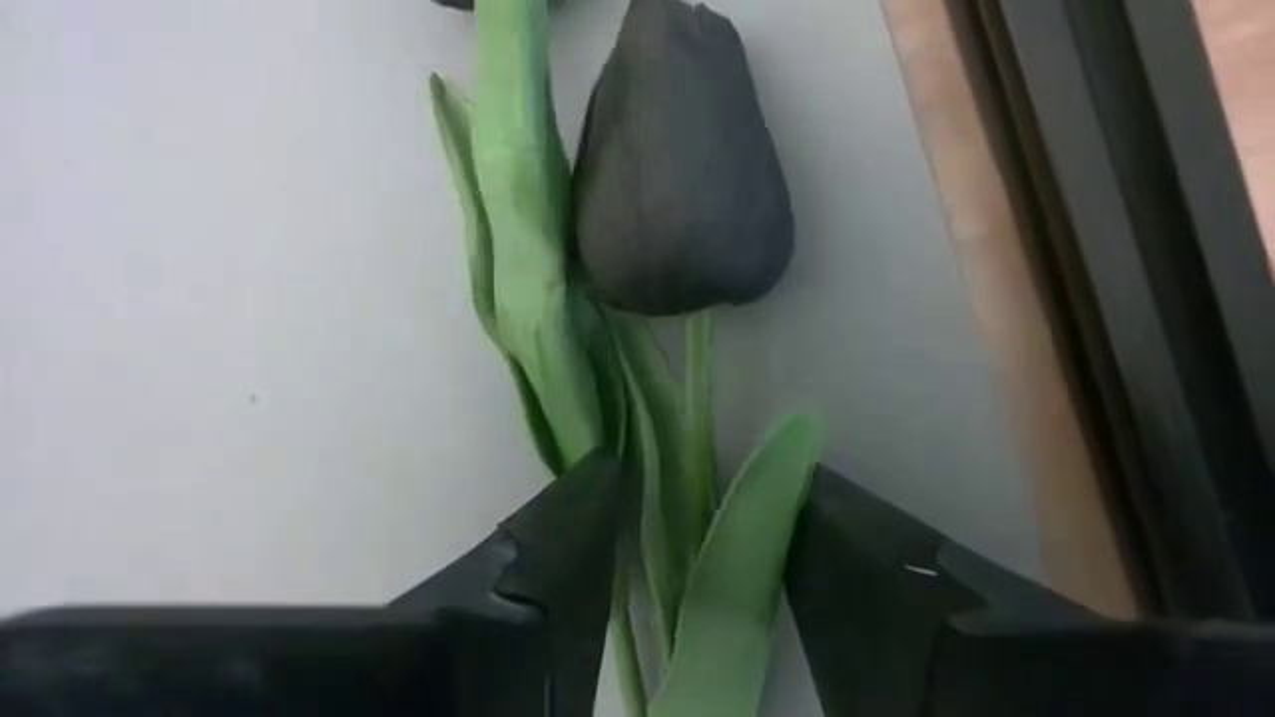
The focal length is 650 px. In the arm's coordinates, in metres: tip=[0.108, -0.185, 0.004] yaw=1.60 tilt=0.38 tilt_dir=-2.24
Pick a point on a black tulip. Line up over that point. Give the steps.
Black tulip: at (684, 210)
Spot straight below the gripper: (702, 471)
Gap right in the picture ≈ 0.001 m
Gap up in the picture ≈ 0.040 m
Picture right, in the arm's axes = (cos(yaw), sin(yaw)) = (cos(1.60), sin(1.60)) = (-0.029, 1.000)
Picture up, in the arm's axes = (-sin(yaw), cos(yaw)) = (-1.000, -0.029)
Move = gap right · picture right + gap up · picture up = 0.001 · (-0.029, 1.000) + 0.040 · (-1.000, -0.029) = (-0.040, 0.000) m
New position = tip + move = (0.108, -0.185) + (-0.040, 0.000) = (0.068, -0.185) m
Length of the move = √((-0.040)² + 0.000²) = 0.040 m
Lined up to begin with (within 0.02 m)? 0.040 ≥ 0.02, so no
